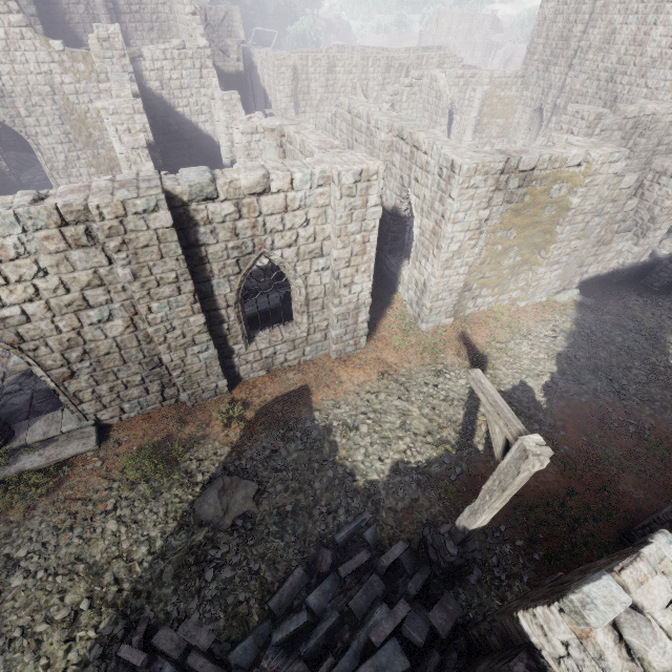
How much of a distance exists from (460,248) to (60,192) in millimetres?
10338

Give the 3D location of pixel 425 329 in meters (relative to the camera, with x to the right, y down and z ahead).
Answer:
(3.51, -0.27, 13.13)

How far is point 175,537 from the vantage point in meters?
7.78

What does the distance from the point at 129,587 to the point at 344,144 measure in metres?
18.6

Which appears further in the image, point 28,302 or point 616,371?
point 616,371

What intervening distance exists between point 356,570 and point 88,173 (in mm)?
27080

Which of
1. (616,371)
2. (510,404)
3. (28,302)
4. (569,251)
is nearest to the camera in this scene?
(28,302)

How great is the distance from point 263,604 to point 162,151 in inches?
1031

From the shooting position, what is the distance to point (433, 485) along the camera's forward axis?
340 inches

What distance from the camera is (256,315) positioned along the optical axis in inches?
519

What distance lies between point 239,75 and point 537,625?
4519cm

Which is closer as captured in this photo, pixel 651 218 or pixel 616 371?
pixel 616 371

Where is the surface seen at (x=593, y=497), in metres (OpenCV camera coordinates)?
(6.41, 4.01, 8.35)

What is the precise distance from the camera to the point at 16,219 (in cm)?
610

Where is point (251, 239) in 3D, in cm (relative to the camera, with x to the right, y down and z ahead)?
(-207, -235, 823)

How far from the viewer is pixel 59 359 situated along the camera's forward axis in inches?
320

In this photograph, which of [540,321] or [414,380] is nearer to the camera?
[414,380]

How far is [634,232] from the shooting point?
1434cm

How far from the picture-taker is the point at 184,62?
20.5m

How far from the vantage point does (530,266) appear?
1317cm

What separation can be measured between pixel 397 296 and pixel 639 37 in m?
23.9

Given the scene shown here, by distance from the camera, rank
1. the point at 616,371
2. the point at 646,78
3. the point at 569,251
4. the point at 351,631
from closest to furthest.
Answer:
the point at 351,631 < the point at 616,371 < the point at 569,251 < the point at 646,78

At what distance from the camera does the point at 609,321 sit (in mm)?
13453
